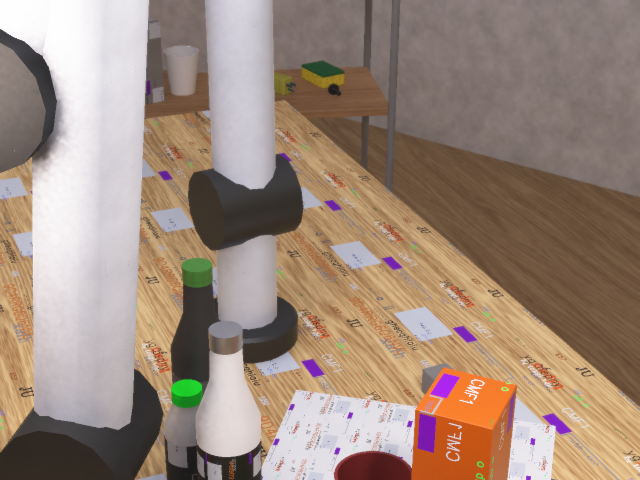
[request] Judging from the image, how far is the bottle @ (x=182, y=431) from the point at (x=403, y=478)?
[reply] approx. 0.7 ft
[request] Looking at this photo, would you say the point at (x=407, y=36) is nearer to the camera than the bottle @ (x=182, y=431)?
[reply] no
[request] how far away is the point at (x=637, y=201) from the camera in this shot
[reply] approx. 11.2 ft
